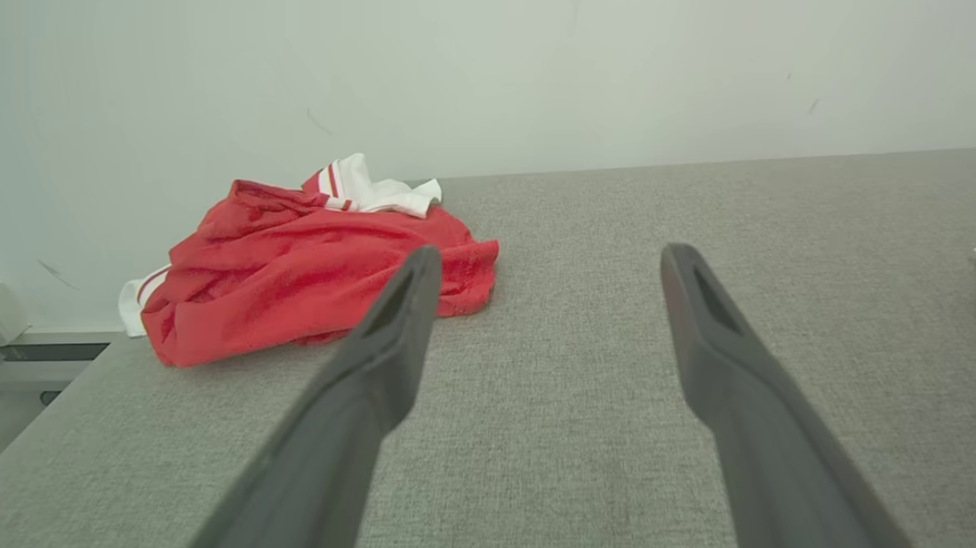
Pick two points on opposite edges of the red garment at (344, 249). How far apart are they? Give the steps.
Actual size ≈ 18.4 cm
Edges: (163, 282), (466, 227)
Size in the image = √((466 - 163)² + (282 - 227)²) = 308 px
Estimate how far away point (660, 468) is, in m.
0.214
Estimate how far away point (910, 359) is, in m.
0.246
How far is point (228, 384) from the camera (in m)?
0.280
